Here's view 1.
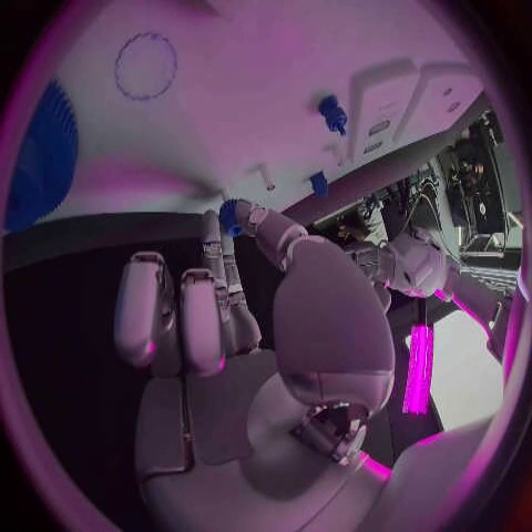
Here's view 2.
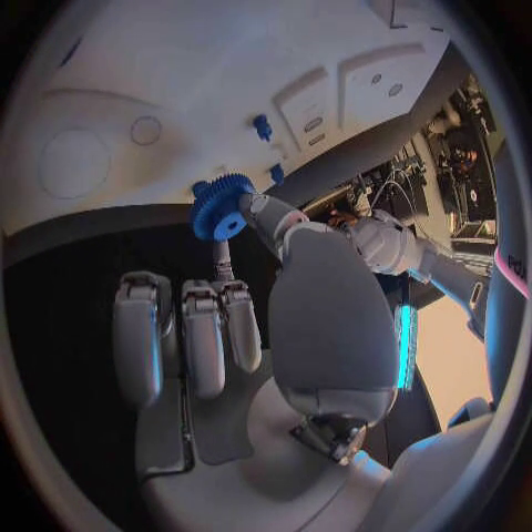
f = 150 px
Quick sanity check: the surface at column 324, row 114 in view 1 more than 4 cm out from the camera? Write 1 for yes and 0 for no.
1
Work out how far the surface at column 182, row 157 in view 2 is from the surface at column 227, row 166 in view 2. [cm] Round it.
About 6 cm.
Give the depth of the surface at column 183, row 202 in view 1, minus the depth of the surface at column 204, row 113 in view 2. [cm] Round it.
3 cm.
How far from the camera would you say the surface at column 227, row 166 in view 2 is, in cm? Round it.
About 17 cm.
